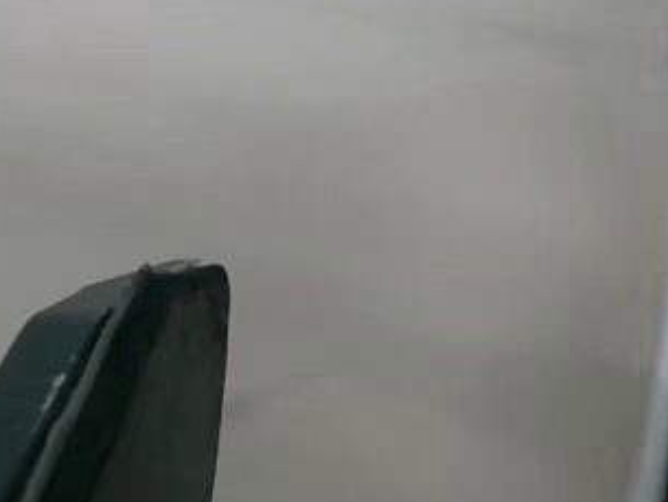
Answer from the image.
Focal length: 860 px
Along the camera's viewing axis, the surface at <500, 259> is 16.3cm out.
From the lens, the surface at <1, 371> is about 7.1cm away.
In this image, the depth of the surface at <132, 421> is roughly 6.9cm.
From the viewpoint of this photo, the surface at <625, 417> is 13.4cm away.
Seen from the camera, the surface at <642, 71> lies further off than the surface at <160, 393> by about 11.4cm.
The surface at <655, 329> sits 14.5cm from the camera.
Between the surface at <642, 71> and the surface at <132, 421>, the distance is 15.7cm.
